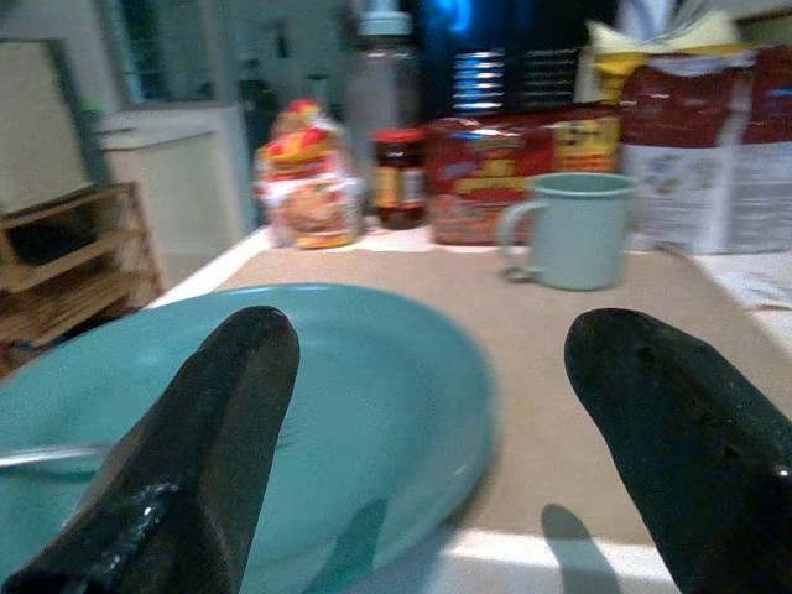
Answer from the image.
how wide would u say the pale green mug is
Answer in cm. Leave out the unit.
9.6
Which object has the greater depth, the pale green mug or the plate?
pale green mug
